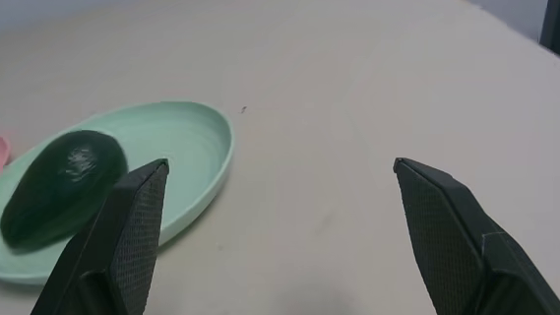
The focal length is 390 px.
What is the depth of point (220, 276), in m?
0.203
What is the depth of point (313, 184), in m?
0.250
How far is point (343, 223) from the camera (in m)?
0.217
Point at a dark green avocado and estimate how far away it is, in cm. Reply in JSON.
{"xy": [65, 184], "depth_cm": 24.0}
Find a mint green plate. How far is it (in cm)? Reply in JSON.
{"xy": [190, 134], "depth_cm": 31.8}
